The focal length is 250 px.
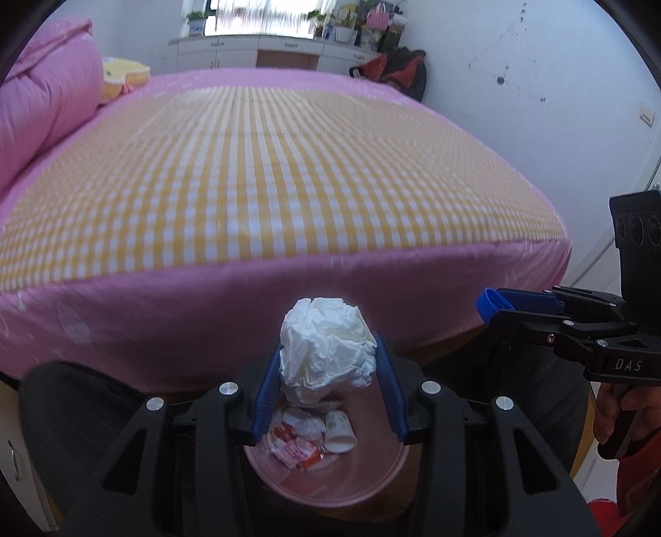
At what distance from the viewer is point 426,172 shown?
0.371 m

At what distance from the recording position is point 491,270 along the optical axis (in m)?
0.373

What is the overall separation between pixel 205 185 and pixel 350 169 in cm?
18.7

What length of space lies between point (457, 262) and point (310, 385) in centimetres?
30.2

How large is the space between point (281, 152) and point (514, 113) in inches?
64.69

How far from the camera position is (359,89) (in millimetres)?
918

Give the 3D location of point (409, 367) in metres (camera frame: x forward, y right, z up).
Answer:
(0.091, 0.031, -0.037)

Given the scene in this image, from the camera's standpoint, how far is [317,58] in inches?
72.25

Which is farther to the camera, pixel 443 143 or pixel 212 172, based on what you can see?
pixel 443 143

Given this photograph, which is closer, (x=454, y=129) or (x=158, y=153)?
(x=158, y=153)

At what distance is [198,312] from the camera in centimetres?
22.7

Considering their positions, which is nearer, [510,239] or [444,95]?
[510,239]

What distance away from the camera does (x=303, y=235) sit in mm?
243

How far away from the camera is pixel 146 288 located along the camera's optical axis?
19.2 centimetres

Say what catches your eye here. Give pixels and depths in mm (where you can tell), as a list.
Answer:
- crumpled white tissue ball [326, 351]: 89 mm
- pink waste bin [330, 483]
- bed [264, 165]: 287 mm

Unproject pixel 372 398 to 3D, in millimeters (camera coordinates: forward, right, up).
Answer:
(436, 80, -235)

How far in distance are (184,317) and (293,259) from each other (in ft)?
0.418

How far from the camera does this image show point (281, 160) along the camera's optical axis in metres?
0.302
